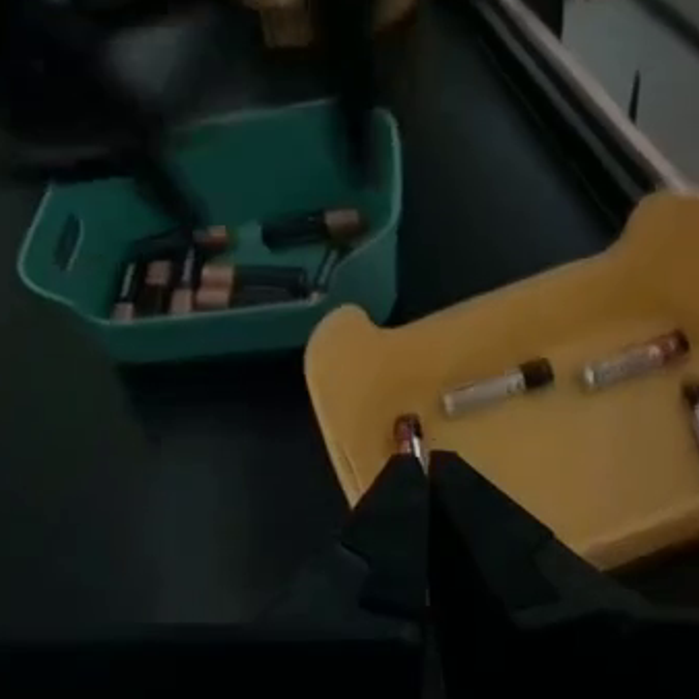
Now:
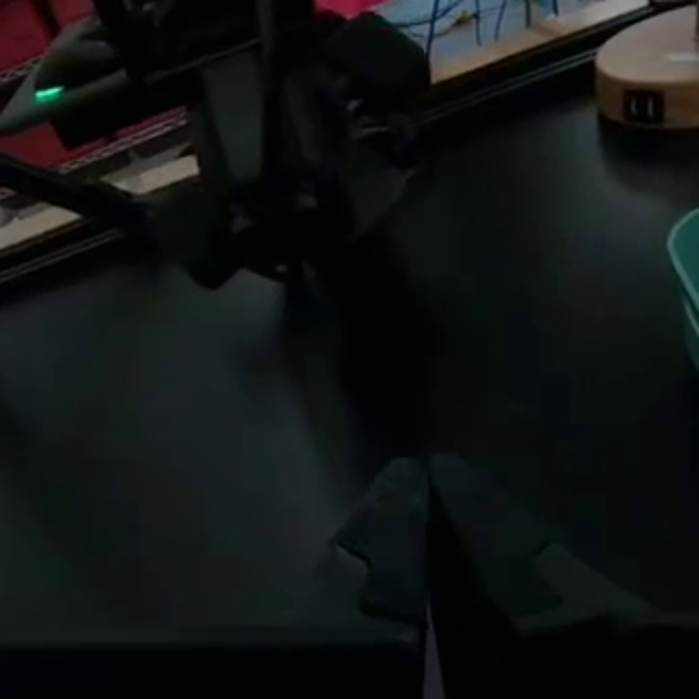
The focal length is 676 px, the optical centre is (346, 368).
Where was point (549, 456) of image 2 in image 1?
out of view
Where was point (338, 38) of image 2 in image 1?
out of view
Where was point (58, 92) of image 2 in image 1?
out of view
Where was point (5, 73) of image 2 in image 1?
out of view
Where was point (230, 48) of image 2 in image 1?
out of view
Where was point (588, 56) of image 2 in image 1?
out of view
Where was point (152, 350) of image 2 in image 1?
out of view
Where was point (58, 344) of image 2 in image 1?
out of view
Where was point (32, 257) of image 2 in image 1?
out of view
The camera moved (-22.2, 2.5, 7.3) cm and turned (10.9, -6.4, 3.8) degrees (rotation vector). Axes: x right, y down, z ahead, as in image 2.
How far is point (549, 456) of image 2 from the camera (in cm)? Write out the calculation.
Match in image 1: out of view, so can't triangulate
Estimated depth ~ 27.5 cm
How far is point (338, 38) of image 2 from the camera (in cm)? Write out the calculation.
Match in image 1: out of view, so can't triangulate
Estimated depth ~ 37.9 cm
